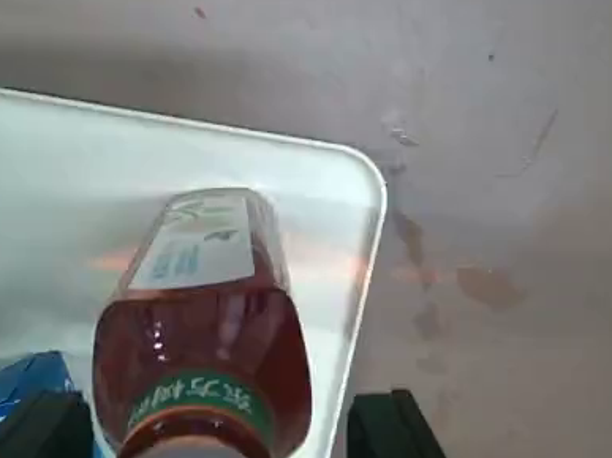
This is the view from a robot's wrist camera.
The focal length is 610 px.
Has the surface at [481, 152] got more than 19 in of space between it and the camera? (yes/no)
No
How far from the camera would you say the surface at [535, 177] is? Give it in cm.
37.9 cm
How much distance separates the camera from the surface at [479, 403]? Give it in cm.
41.7 cm
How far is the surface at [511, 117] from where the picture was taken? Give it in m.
0.368 m
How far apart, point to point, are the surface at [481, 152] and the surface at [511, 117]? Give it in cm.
2.6 cm
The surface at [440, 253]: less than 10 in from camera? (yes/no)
No
